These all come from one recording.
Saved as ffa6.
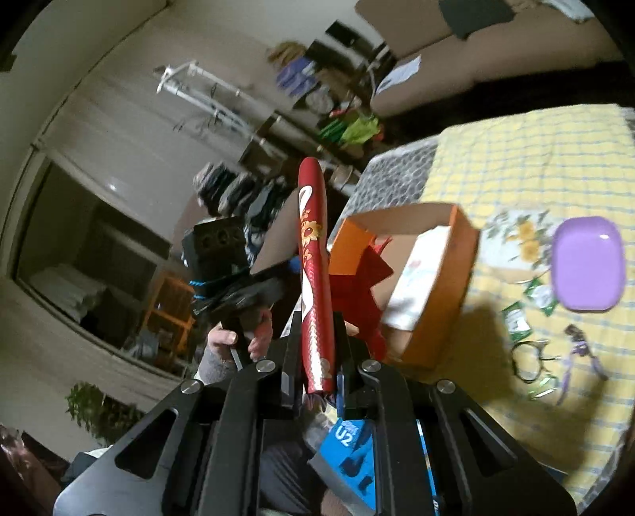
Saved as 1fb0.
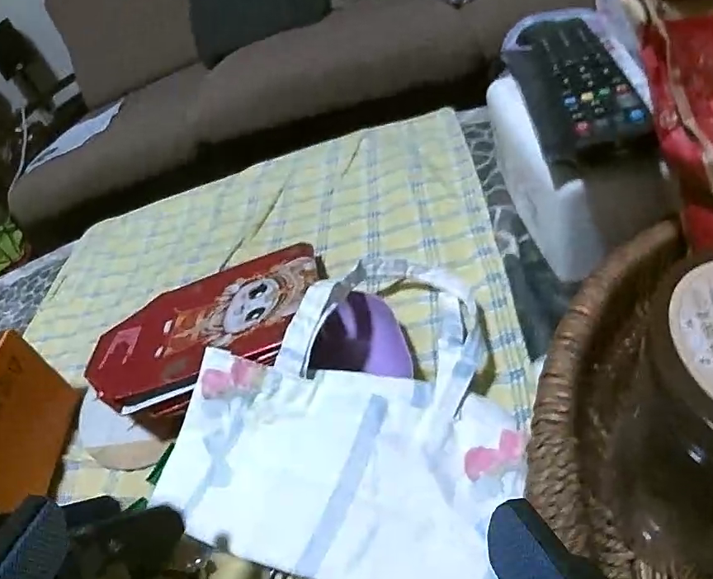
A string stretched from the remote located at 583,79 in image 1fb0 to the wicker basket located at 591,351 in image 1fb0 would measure 15.8 cm.
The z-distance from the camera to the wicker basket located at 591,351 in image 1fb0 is 21.2 cm.
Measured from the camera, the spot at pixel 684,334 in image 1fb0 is 14.8 cm away.
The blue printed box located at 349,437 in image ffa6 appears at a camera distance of 29.9 cm.
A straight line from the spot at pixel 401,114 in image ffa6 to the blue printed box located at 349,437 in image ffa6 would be 132.5 cm long.
